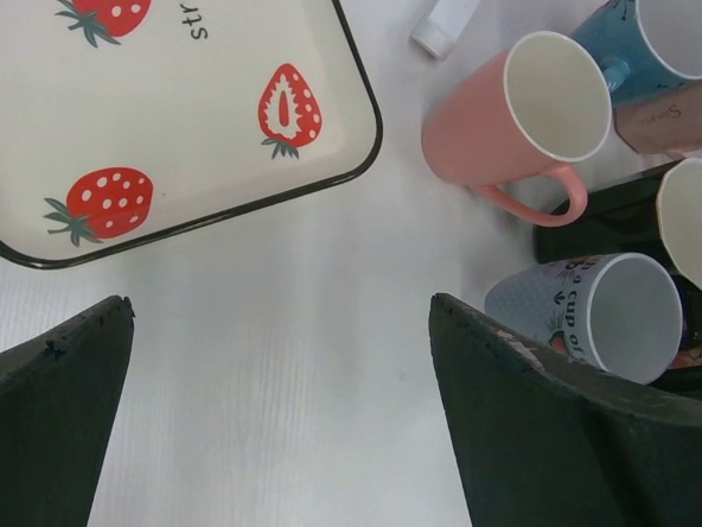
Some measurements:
(1) Fingertips to the glossy ceramic pink mug at (496,120): how far? Reply in plain English.
Solution: Straight-line range from the fingertips to the glossy ceramic pink mug at (496,120): 21.5 cm.
(2) Fingertips to the strawberry tray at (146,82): how far? Reply in plain English.
Solution: Straight-line range from the fingertips to the strawberry tray: 23.1 cm.
(3) Fingertips to the blue mug at (652,33): how far? Reply in plain English.
Solution: Straight-line range from the fingertips to the blue mug at (652,33): 37.4 cm.
